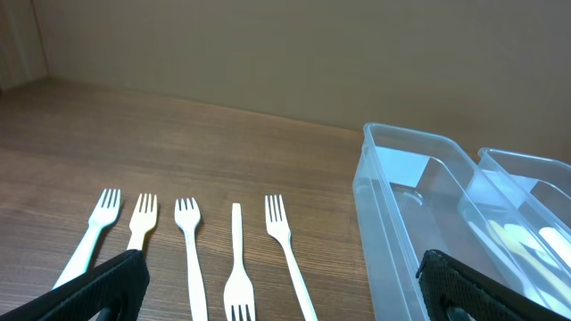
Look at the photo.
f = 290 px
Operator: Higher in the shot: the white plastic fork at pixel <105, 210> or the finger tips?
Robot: The white plastic fork at pixel <105, 210>
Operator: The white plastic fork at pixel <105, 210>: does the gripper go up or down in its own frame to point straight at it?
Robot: Down
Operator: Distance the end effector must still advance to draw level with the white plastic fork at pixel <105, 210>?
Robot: 19.1 centimetres
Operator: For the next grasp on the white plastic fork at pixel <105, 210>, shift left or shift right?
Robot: Left
